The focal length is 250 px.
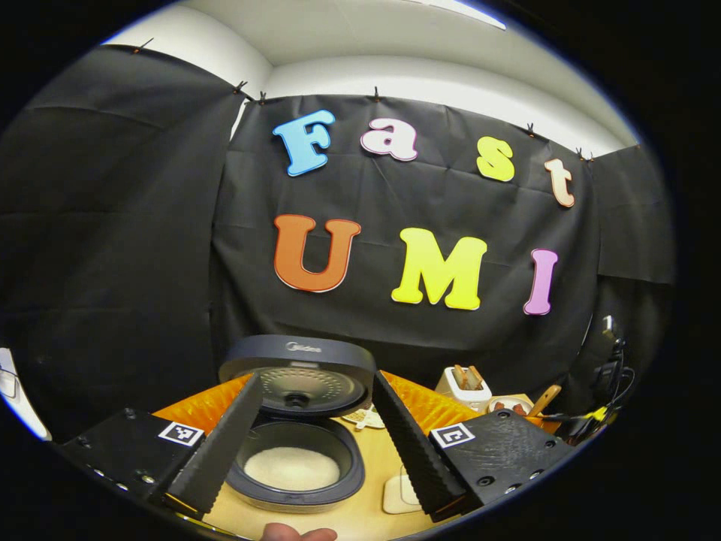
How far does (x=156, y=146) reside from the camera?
0.455 metres

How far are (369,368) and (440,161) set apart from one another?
89.6cm

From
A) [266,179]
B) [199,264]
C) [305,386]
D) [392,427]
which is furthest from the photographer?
[266,179]

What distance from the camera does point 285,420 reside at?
0.333 m

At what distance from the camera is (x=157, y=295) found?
22.86 inches

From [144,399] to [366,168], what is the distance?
4.327ft

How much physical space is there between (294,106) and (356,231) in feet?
2.424

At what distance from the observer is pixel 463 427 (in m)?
0.069

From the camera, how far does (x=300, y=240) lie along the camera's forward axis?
849 mm

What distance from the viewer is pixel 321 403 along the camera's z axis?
0.336m

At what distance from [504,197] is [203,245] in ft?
3.958

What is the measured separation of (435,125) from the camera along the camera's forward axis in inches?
32.16

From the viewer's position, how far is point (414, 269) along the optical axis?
83.9 cm

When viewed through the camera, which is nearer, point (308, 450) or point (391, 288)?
point (308, 450)

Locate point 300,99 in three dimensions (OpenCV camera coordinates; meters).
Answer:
(-0.236, -0.903, 0.815)

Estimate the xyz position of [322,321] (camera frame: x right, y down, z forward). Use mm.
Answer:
(-133, 210, 833)

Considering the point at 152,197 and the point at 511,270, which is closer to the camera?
the point at 152,197

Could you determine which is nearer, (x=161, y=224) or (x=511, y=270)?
(x=161, y=224)

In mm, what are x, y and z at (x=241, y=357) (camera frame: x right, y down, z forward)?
(-122, 105, 214)

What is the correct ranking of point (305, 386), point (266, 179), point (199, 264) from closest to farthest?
1. point (305, 386)
2. point (199, 264)
3. point (266, 179)

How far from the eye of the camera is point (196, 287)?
0.743 meters

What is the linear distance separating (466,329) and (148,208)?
1195 millimetres

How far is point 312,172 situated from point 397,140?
0.380m
